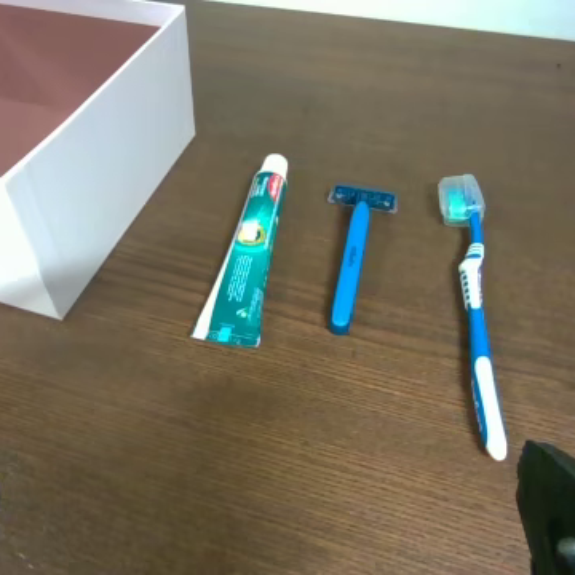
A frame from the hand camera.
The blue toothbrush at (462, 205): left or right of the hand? right
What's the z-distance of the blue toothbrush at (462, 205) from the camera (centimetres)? 32.4
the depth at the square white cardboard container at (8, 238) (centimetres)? 23.5
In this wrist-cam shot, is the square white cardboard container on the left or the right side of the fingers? left
